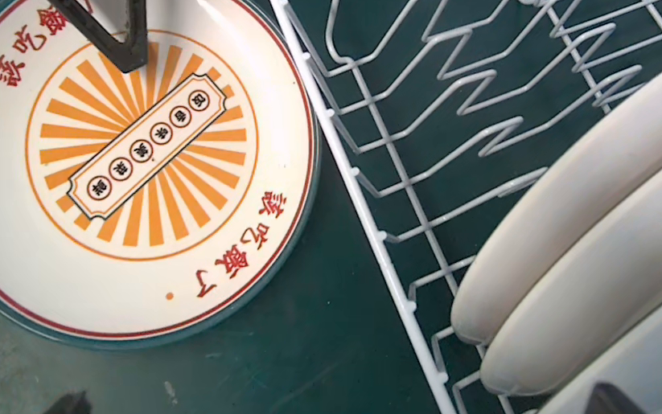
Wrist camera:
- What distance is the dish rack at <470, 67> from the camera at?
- The dish rack at <470, 67> has a depth from the camera of 35 centimetres.
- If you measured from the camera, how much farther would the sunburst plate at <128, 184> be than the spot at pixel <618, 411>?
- The depth of the sunburst plate at <128, 184> exceeds that of the spot at pixel <618, 411> by 21 centimetres.
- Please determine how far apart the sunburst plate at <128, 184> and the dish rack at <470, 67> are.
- distance from the sunburst plate at <128, 184> to the dish rack at <470, 67> is roughly 22 centimetres
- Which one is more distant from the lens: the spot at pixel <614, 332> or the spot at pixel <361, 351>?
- Comparing the spot at pixel <361, 351> and the spot at pixel <614, 332>, the more distant object is the spot at pixel <361, 351>.
